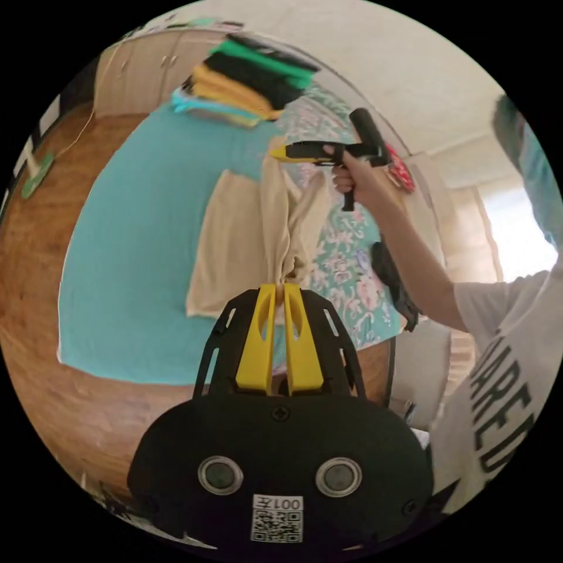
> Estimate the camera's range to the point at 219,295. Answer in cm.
37.4cm
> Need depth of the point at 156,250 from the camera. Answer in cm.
30.9cm
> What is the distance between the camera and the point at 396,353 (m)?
1.984m
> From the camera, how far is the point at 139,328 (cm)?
27.4cm
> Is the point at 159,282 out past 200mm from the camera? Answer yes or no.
yes
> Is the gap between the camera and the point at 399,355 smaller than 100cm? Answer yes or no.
no
